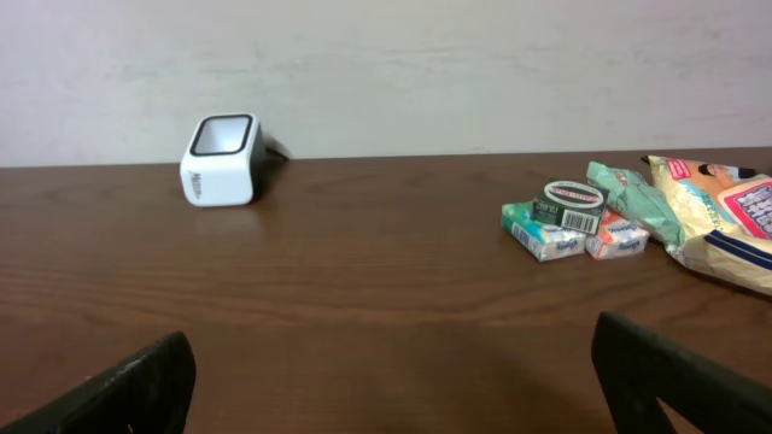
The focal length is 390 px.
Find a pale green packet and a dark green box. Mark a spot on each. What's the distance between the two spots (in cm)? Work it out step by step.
Pale green packet: at (636, 199), depth ~ 39.5 cm
Dark green box: at (569, 203), depth ~ 37.4 cm
Gap across the image ~ 7.8 cm
Depth gap = 39.5 - 37.4 = 2.1 cm
Distance = sqrt(gap across the image**2 + depth gap**2) = sqrt(7.8**2 + 2.1**2) = 8.1 cm
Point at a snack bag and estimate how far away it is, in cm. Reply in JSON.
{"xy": [692, 181], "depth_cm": 39.9}
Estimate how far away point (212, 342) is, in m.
0.315
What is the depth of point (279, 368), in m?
0.291
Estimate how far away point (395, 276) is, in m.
0.374
